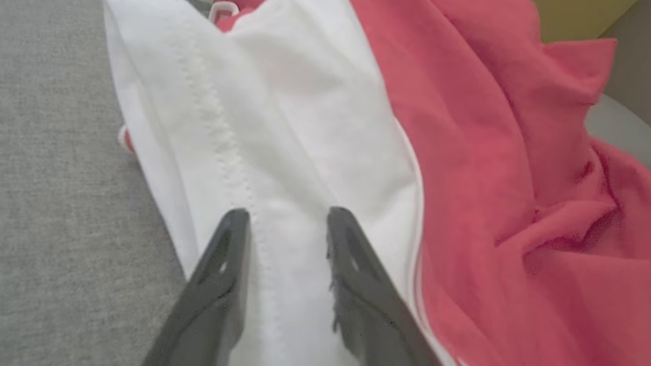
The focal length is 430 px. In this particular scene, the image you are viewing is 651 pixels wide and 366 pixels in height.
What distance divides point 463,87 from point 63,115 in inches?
5.77

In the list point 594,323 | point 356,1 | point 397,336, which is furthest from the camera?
point 356,1

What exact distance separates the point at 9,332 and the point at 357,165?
0.096 metres

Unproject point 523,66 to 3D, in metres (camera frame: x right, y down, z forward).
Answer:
(0.075, -0.044, 0.170)

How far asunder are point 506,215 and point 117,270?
0.129 metres

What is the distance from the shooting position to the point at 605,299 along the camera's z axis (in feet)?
0.486

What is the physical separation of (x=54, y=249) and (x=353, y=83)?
0.094 m

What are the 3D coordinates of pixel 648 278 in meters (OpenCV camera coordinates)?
(0.108, 0.032, 0.149)

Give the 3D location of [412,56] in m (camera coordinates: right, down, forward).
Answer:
(0.033, -0.048, 0.166)

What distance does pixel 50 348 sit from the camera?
9.5cm

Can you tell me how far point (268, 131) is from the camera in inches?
4.24

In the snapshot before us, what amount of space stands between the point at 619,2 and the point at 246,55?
0.640 m

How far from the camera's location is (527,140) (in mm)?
176

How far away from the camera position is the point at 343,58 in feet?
0.412

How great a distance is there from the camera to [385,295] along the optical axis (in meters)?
0.079

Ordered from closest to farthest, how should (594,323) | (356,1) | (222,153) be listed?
(222,153), (594,323), (356,1)

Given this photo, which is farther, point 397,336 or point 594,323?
point 594,323

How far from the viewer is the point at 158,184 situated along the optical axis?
0.353ft

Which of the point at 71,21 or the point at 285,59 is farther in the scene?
the point at 71,21

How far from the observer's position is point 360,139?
11.9 centimetres

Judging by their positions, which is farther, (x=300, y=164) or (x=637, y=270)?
(x=637, y=270)

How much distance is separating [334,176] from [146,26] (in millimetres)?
63

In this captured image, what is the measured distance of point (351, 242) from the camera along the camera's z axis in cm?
9.1
